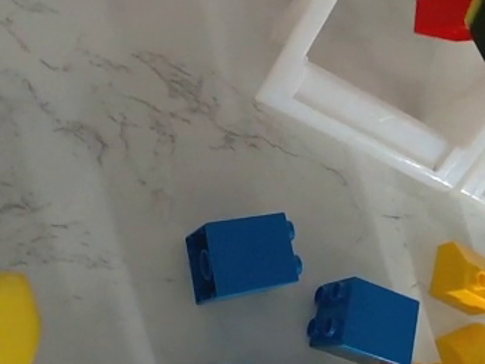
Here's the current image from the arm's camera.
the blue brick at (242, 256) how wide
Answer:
Roughly 3.2 centimetres.
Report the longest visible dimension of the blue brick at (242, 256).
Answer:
Roughly 4.7 centimetres.
